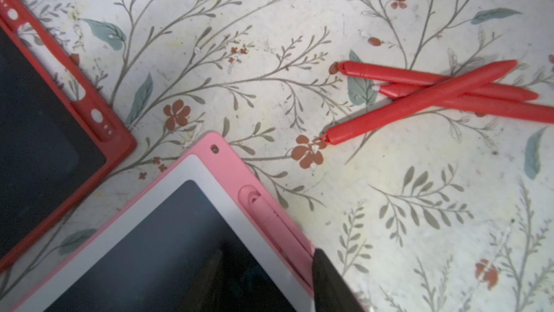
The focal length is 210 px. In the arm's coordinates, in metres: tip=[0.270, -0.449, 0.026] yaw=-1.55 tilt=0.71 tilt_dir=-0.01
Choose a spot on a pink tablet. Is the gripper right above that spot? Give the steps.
Pink tablet: pixel (221, 151)
Going straight down, the gripper lands at: (264, 256)
Gap right in the image ≈ -0.022 m
Gap up in the image ≈ 0.046 m
Image right, in the arm's axes = (cos(yaw), sin(yaw)) = (cos(-1.55), sin(-1.55)) = (0.021, -1.000)
Image up, in the arm's axes = (-sin(yaw), cos(yaw)) = (1.000, 0.021)
Move = gap right × image right + gap up × image up = -0.022 × (0.021, -1.000) + 0.046 × (1.000, 0.021) = (0.046, 0.023) m
Target = tip + move = (0.270, -0.449) + (0.046, 0.023) = (0.316, -0.426) m
Distance to move = √(0.046² + 0.023²) = 0.051 m
Lined up (within 0.02 m)? 0.051 ≥ 0.02, so no
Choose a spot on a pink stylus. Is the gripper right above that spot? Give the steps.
Pink stylus: pixel (269, 213)
Going straight down, the gripper lands at: (264, 256)
Gap right in the image ≈ 0.002 m
Gap up in the image ≈ 0.017 m
Image right, in the arm's axes = (cos(yaw), sin(yaw)) = (cos(-1.55), sin(-1.55)) = (0.021, -1.000)
Image up, in the arm's axes = (-sin(yaw), cos(yaw)) = (1.000, 0.021)
Move = gap right × image right + gap up × image up = 0.002 × (0.021, -1.000) + 0.017 × (1.000, 0.021) = (0.017, -0.002) m
Target = tip + move = (0.270, -0.449) + (0.017, -0.002) = (0.287, -0.451) m
Distance to move = √(0.017² + (-0.002)²) = 0.017 m
Lined up (within 0.02 m)? 0.017 < 0.02, so yes
